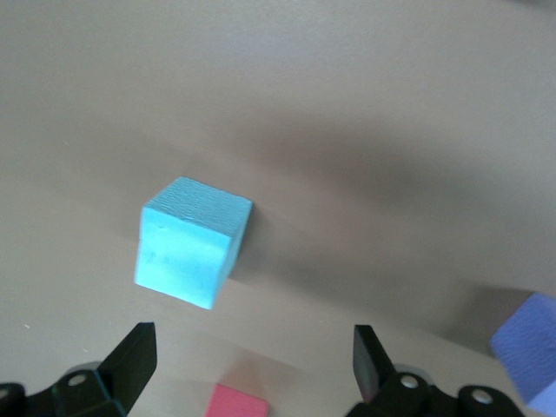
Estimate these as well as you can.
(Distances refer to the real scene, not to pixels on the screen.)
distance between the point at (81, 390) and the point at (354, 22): 0.22 meters
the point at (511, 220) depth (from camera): 0.24 meters
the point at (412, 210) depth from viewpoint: 0.25 meters
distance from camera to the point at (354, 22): 0.20 meters
